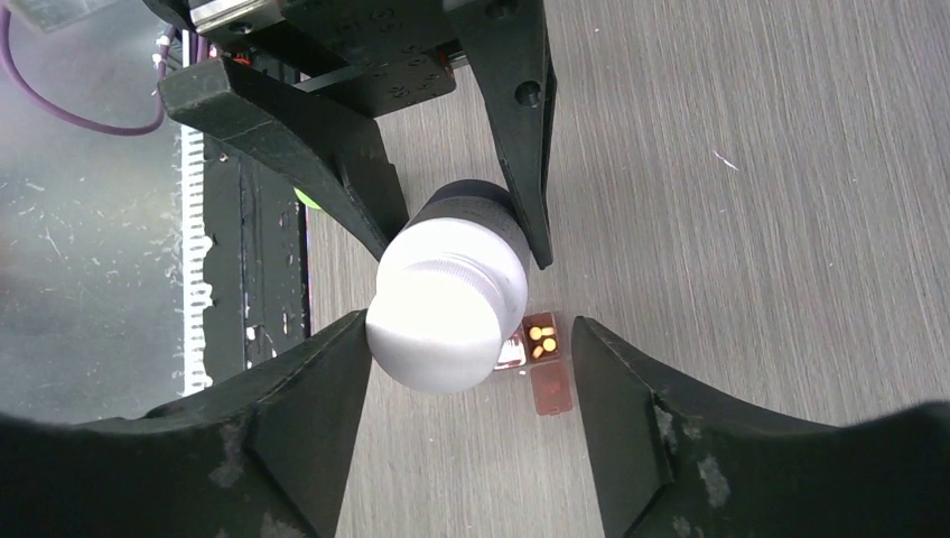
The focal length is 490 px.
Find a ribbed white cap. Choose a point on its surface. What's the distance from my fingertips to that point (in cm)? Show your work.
Where the fingertips would meet: at (467, 325), depth ≈ 14.9 cm
Ribbed white cap: at (437, 307), depth ≈ 13.0 cm
Forward = object depth - fingertip depth = 13.0 - 14.9 = -1.9 cm
Right of the fingertips ≈ -0.8 cm
Down from the fingertips ≈ -0.7 cm
Total distance = sqrt(forward^2 + right^2 + down^2) = sqrt((-1.9)^2 + (-0.8)^2 + (-0.7)^2) = 2.2 cm
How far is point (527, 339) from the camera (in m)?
0.397
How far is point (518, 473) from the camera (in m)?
0.397
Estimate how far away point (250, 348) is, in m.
0.454
